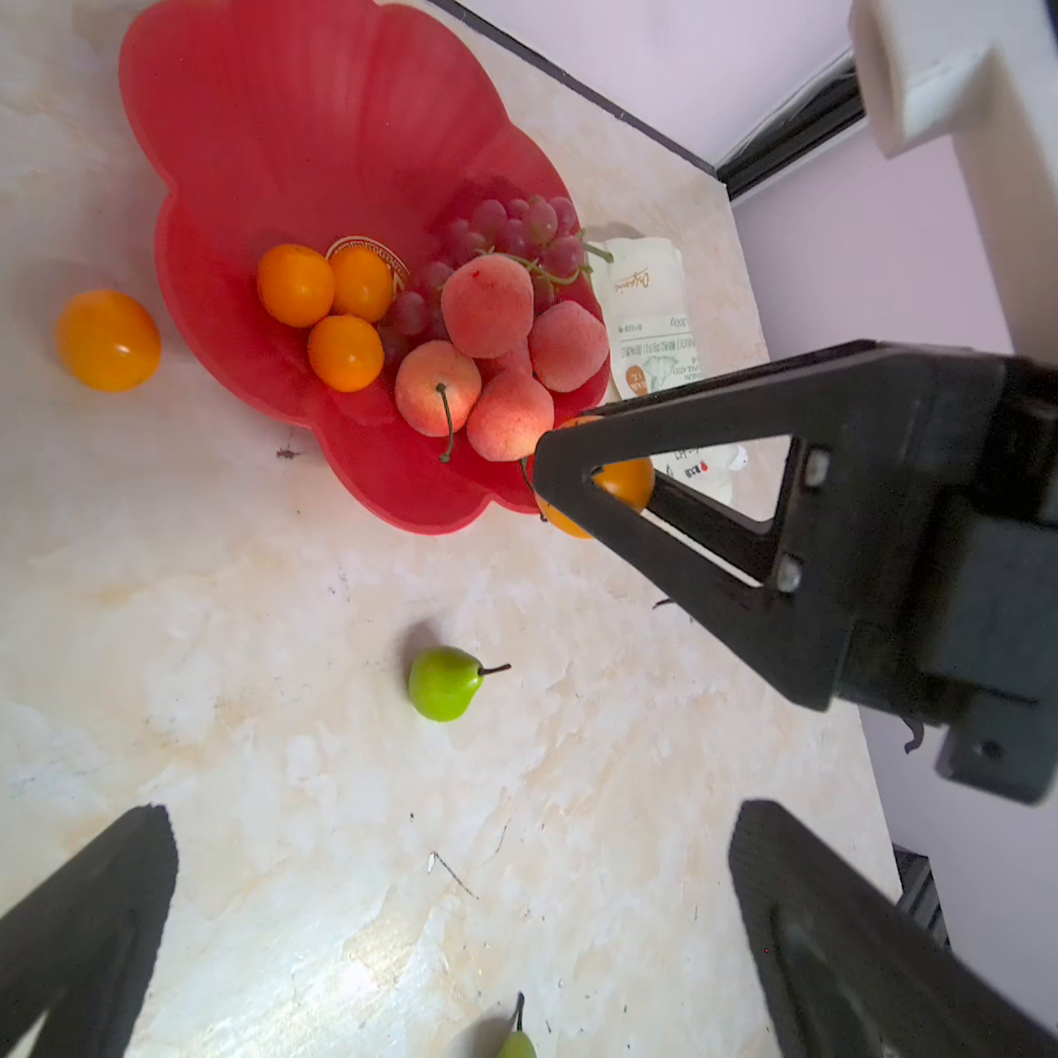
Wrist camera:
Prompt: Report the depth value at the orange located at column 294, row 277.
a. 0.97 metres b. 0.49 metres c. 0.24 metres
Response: c.

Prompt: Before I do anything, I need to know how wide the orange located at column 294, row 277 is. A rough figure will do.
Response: 0.03 metres.

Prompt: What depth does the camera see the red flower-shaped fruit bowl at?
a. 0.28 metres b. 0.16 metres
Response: a.

